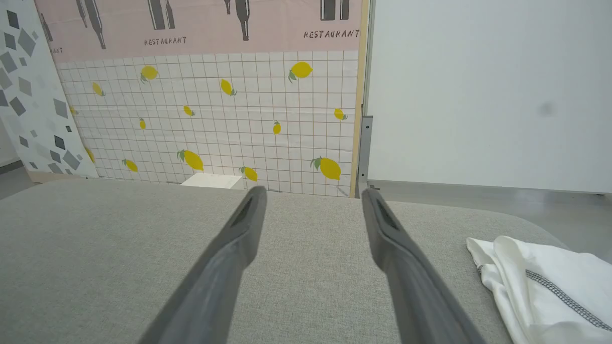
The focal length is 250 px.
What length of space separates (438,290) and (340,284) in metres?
0.231

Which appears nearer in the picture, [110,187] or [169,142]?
[110,187]

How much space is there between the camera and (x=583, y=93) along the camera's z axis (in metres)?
0.842

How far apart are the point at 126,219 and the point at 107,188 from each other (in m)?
0.182

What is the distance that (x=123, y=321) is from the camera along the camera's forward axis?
0.238 m

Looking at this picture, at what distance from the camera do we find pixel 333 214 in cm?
40.7

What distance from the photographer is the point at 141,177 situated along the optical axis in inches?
46.66

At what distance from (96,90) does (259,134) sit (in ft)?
2.438

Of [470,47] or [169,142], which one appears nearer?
[470,47]

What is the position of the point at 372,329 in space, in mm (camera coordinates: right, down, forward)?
(62, 146, 227)

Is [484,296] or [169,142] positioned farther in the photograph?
[169,142]

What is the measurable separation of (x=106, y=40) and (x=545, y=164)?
1.801m

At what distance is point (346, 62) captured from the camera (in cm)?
80.8

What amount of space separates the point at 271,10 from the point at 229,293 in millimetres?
908

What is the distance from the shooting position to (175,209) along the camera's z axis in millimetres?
423

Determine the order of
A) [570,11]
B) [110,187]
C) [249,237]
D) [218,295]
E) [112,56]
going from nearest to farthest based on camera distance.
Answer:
[218,295] < [249,237] < [110,187] < [570,11] < [112,56]

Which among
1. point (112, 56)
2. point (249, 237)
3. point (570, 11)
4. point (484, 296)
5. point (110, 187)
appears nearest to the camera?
point (249, 237)

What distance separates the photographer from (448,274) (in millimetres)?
286

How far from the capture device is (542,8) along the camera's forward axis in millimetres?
764

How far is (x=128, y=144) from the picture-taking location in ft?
3.683

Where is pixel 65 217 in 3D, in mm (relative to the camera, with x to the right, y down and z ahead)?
(-410, 78, 408)

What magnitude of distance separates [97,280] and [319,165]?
2.534ft

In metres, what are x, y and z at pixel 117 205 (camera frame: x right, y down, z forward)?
(-0.339, 0.061, 0.440)
